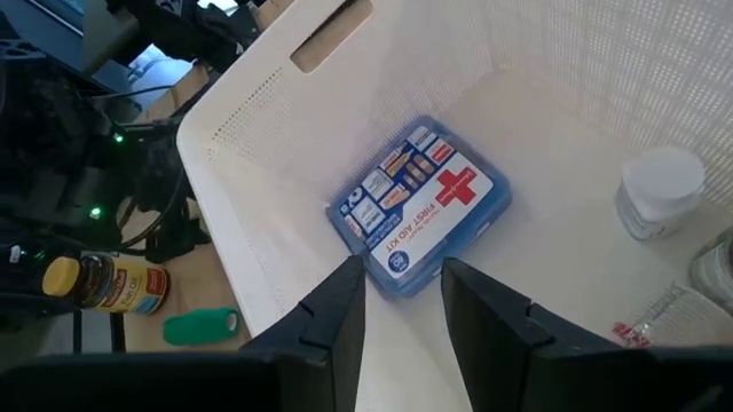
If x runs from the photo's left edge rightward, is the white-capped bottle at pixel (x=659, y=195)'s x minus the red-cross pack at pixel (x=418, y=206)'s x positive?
yes
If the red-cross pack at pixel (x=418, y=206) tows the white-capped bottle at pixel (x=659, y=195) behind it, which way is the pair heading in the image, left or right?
left
